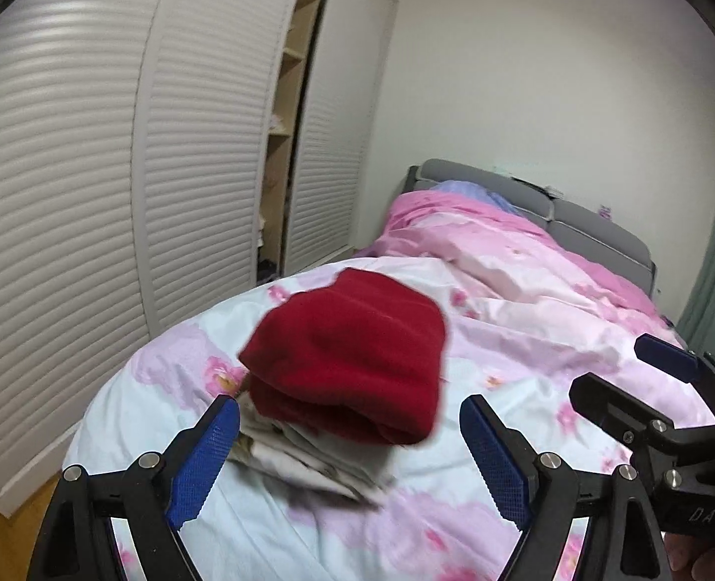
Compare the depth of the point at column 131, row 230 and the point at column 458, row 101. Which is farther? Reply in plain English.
I'd go with the point at column 458, row 101.
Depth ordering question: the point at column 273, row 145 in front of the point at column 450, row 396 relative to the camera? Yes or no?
No
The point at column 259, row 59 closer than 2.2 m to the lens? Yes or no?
Yes
